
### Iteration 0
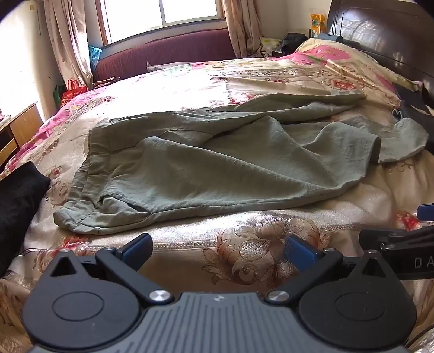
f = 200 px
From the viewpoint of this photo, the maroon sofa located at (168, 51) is 1.759 m away.
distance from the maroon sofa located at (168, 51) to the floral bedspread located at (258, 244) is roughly 2.271 m
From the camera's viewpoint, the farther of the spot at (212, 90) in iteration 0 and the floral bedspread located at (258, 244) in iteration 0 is the spot at (212, 90) in iteration 0.
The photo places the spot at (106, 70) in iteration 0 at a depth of 1.723 m.

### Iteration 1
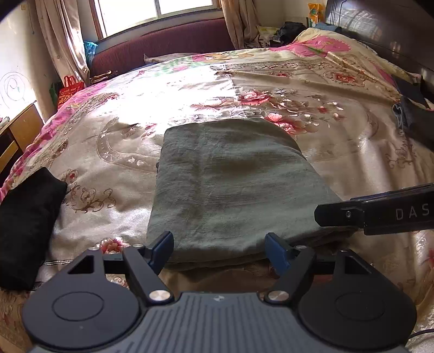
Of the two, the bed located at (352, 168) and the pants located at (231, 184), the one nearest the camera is the pants.
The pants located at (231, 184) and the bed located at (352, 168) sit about 0.212 m from each other.
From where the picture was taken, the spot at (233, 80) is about 0.603 m away.
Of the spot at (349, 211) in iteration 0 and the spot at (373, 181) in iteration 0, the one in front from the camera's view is the spot at (349, 211) in iteration 0.
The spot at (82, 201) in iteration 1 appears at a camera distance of 0.300 m.
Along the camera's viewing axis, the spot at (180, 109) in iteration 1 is 0.489 m out.
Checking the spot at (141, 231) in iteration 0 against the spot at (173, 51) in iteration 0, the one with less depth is the spot at (141, 231) in iteration 0.
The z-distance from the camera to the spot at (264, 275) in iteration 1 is 0.175 m.
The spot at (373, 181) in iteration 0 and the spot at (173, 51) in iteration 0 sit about 2.236 m from each other.
